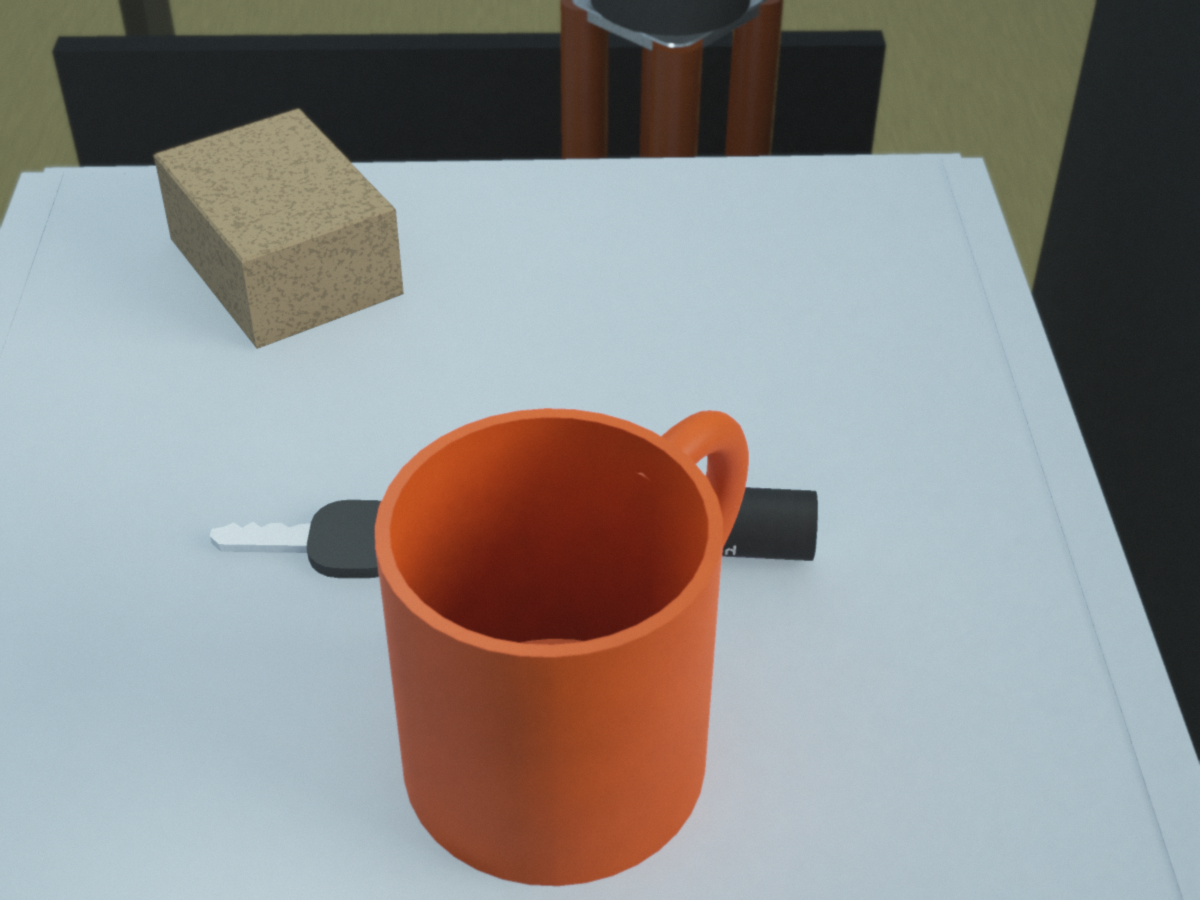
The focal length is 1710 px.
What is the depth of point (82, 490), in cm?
46.3
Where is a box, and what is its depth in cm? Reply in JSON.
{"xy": [280, 226], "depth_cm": 49.7}
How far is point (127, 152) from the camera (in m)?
1.17
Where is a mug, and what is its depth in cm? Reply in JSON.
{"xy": [554, 571], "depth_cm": 40.4}
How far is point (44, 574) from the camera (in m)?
0.44
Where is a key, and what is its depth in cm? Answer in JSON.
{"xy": [322, 539], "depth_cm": 44.5}
